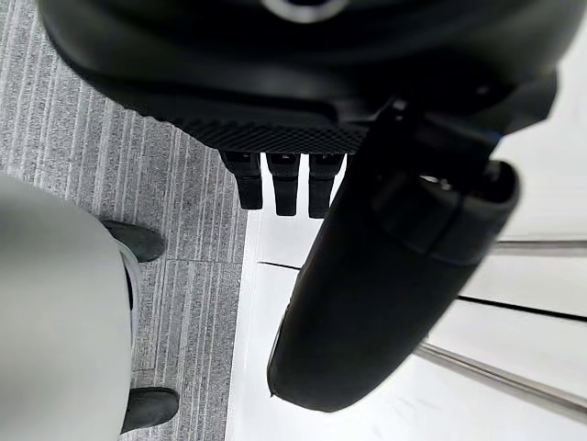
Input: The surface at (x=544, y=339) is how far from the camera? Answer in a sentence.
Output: It's roughly 12.7 cm from the lens.
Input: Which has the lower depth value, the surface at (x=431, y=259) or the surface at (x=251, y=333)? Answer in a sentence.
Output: The nearer one is the surface at (x=431, y=259).
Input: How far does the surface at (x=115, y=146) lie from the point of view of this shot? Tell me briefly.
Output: About 48.8 cm.
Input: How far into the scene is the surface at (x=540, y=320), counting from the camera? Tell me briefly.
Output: About 13.0 cm.
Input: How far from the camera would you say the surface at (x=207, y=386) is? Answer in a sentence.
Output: It's about 55.6 cm away.
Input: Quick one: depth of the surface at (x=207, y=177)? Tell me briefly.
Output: 56.0 cm, roughly.
